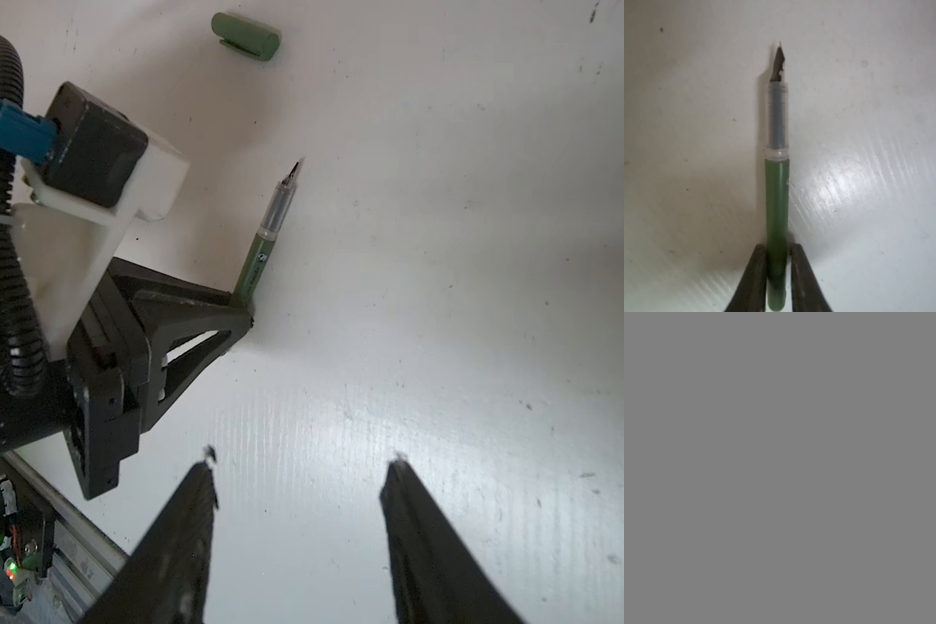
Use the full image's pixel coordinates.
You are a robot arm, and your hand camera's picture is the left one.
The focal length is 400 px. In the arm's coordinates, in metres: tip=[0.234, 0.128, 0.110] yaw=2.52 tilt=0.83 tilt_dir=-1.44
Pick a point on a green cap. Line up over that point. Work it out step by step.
Green cap: pixel (244, 37)
Going straight down, the gripper lands at: (433, 399)
Gap right in the image: about -0.102 m
Gap up in the image: about 0.192 m
Image right, in the arm's axes = (cos(yaw), sin(yaw)) = (cos(2.52), sin(2.52)) = (-0.813, 0.582)
Image up, in the arm's axes = (-sin(yaw), cos(yaw)) = (-0.582, -0.813)
Move = gap right * image right + gap up * image up = -0.102 * (-0.813, 0.582) + 0.192 * (-0.582, -0.813) = (-0.029, -0.215) m
Goal = tip + move = (0.234, 0.128) + (-0.029, -0.215) = (0.205, -0.087) m
Length of the move = sqrt((-0.029)^2 + (-0.215)^2) = 0.217 m
Already lined up (within 0.02 m)? 0.217 >= 0.02, so no
